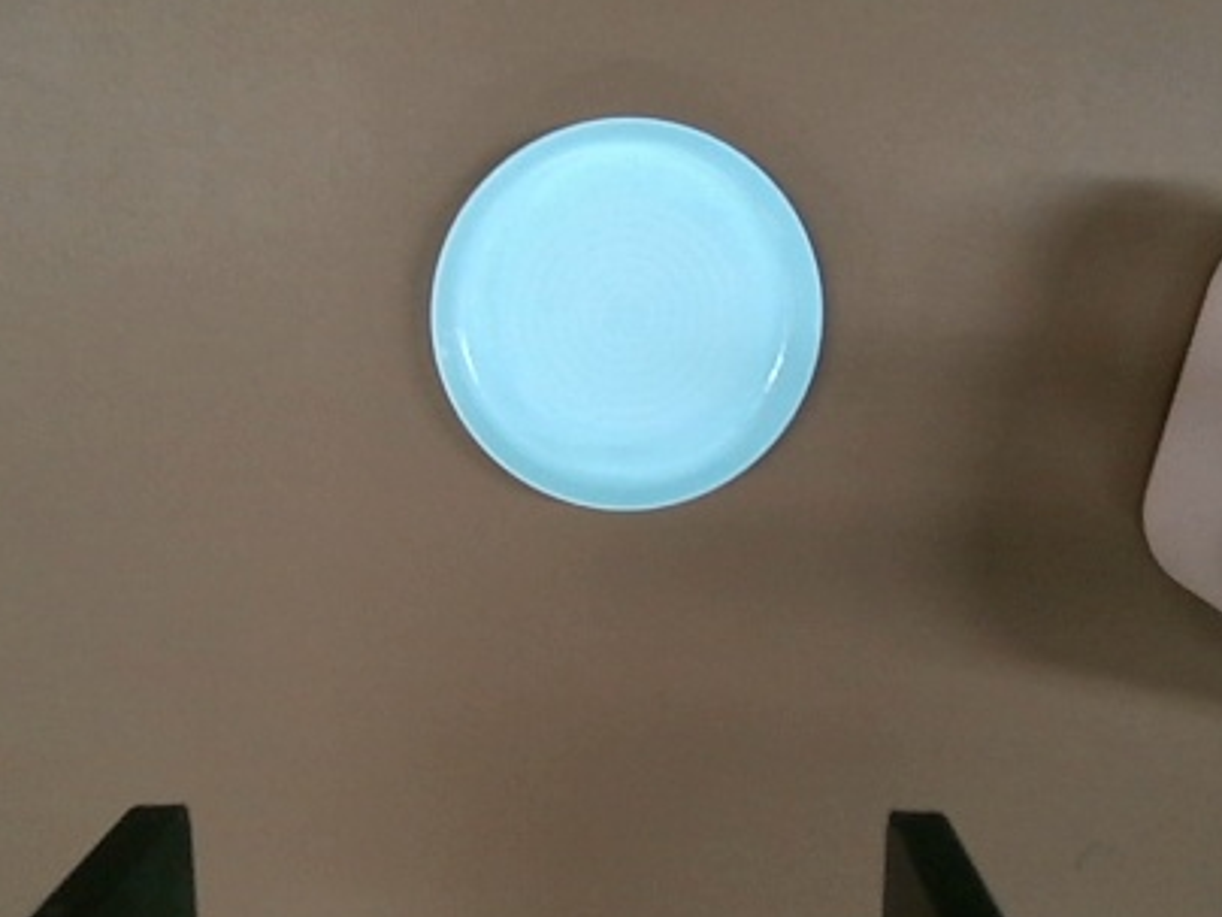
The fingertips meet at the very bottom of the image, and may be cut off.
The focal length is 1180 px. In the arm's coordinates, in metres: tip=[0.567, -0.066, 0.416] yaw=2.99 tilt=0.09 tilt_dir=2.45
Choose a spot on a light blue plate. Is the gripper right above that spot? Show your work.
Light blue plate: pixel (624, 282)
Going straight down, the gripper lands at: (524, 449)
Error right in the image ≈ 0.050 m
Error up in the image ≈ 0.079 m
Image right, in the arm's axes = (cos(yaw), sin(yaw)) = (cos(2.99), sin(2.99)) = (-0.989, 0.151)
Image up, in the arm's axes = (-sin(yaw), cos(yaw)) = (-0.151, -0.989)
Move = error right × image right + error up × image up = 0.050 × (-0.989, 0.151) + 0.079 × (-0.151, -0.989) = (-0.061, -0.071) m
Goal = tip + move = (0.567, -0.066) + (-0.061, -0.071) = (0.506, -0.137) m
Distance to move = √((-0.061)² + (-0.071)²) = 0.094 m
Lined up (within 0.02 m)? 0.094 ≥ 0.02, so no
